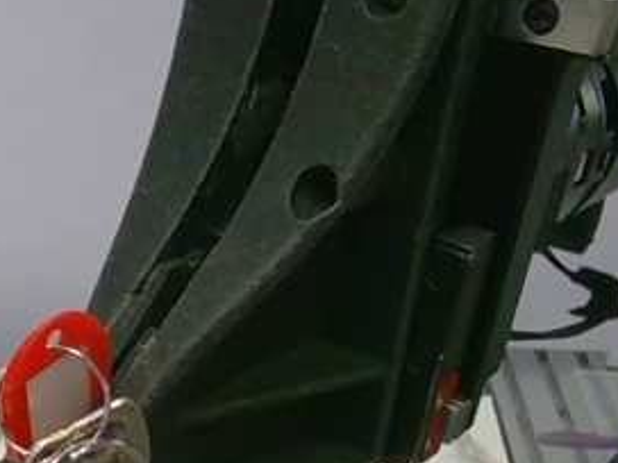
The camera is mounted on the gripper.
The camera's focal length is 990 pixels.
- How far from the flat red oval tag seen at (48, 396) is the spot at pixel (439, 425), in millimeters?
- That's roughly 87mm.
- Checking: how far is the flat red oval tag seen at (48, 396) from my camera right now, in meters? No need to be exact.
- 0.15m from the camera.
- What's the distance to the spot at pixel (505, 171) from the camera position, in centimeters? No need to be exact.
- The camera is 19cm from the spot at pixel (505, 171).
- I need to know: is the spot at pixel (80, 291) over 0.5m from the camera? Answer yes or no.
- yes
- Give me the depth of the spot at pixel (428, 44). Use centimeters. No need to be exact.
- The camera is 17cm from the spot at pixel (428, 44).
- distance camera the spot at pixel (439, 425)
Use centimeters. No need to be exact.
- Roughly 21cm from the viewpoint.
